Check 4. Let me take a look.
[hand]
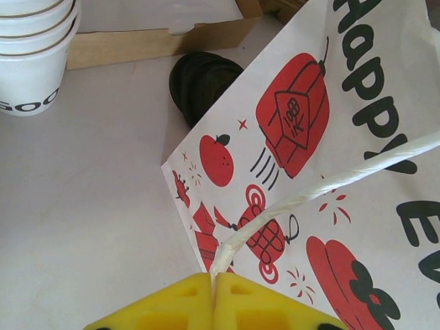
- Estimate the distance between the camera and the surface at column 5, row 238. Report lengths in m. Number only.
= 0.249
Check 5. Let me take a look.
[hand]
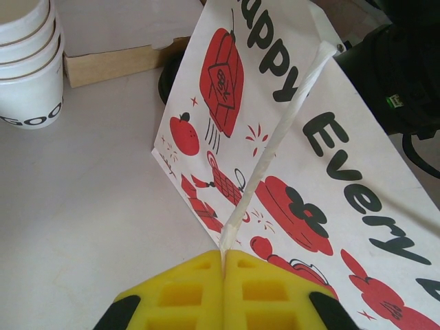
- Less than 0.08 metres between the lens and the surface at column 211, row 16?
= nope
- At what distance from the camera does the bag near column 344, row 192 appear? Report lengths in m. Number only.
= 0.123
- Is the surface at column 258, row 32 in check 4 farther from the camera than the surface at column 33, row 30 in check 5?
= yep
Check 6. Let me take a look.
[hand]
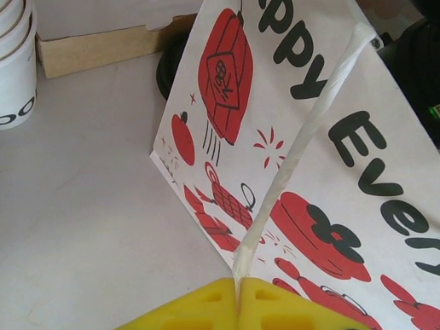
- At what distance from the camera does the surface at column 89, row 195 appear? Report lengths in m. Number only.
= 0.299
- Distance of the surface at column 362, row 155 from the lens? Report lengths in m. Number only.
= 0.117
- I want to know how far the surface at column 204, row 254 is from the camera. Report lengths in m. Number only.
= 0.317
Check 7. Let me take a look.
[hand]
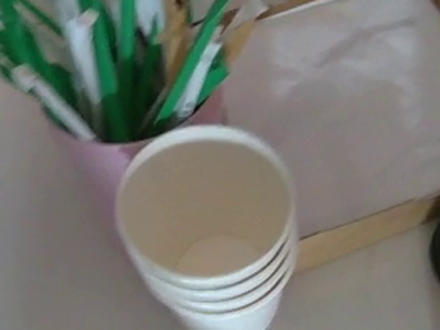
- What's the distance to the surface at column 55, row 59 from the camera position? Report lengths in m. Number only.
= 0.323
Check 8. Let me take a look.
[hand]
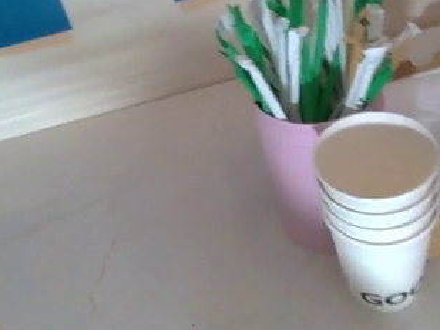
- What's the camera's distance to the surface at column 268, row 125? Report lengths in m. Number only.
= 0.439
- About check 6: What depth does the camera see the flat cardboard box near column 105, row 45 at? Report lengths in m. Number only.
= 0.309
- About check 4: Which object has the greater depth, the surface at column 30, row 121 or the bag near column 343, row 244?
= surface at column 30, row 121
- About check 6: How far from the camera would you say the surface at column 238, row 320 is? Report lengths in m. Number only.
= 0.068
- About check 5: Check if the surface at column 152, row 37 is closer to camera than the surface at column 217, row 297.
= nope
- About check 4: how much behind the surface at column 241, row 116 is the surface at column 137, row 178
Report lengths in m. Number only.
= 0.111
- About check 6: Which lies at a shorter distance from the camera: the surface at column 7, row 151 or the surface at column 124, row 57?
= surface at column 7, row 151
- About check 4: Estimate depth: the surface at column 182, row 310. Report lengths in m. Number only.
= 0.071
